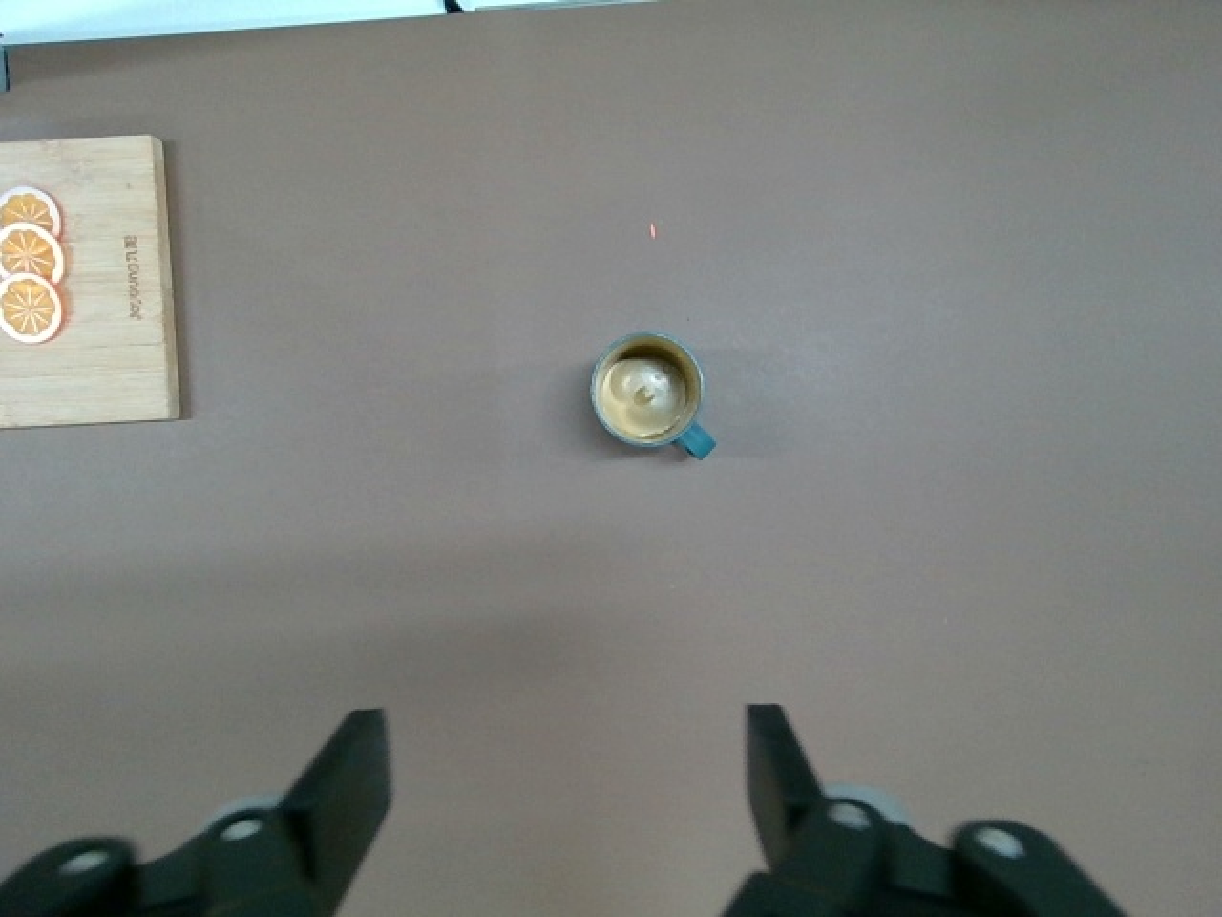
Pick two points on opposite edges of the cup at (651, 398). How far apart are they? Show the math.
True size ≈ 8.8 cm
Edge pixels: (595, 408), (704, 389)
Size in the image = √((704 − 595)² + (408 − 389)²) = 111 px
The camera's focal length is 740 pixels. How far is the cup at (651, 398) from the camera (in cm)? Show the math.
Distance from the camera = focal length × true size ÷ size in the image = 740 × 8.8 ÷ 111 = 58.7 cm
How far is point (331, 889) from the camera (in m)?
0.121
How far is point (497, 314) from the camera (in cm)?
62.5
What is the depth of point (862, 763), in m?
0.627
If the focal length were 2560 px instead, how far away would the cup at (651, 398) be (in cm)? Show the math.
Distance from the camera = focal length × true size ÷ size in the image = 2560 × 8.8 ÷ 111 = 203.0 cm
